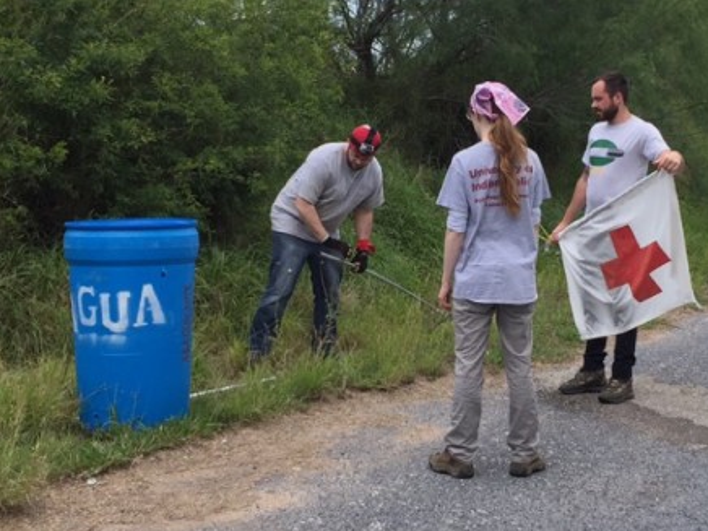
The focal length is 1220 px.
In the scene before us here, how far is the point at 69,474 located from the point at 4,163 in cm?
288

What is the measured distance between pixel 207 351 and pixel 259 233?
82.1 inches

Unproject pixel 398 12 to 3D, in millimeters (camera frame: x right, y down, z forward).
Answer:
(508, -2881, 13837)

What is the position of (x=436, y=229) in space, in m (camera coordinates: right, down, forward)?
(0.79, -0.35, 11.79)

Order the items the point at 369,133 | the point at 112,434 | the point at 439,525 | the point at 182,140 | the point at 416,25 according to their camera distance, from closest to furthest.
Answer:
the point at 439,525 → the point at 112,434 → the point at 369,133 → the point at 182,140 → the point at 416,25

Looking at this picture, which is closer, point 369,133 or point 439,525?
point 439,525

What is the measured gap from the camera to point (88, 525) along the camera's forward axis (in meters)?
5.09

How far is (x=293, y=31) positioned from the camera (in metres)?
9.63

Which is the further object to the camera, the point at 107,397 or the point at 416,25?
the point at 416,25

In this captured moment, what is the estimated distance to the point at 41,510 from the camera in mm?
5266

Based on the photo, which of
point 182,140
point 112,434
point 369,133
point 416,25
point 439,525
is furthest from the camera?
point 416,25

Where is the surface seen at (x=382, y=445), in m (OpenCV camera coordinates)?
(0.15, 0.91, 6.22)

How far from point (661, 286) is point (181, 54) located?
12.9 feet

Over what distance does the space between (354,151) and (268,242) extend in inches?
94.4

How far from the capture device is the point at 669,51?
14942 mm

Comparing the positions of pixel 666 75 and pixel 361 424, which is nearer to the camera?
pixel 361 424

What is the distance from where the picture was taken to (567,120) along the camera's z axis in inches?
573

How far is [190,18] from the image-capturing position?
8818 mm

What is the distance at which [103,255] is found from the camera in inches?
236

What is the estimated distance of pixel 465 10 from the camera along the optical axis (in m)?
13.5

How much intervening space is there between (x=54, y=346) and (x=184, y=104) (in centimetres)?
206

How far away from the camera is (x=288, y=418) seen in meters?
6.79

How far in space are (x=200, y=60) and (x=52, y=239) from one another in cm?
162
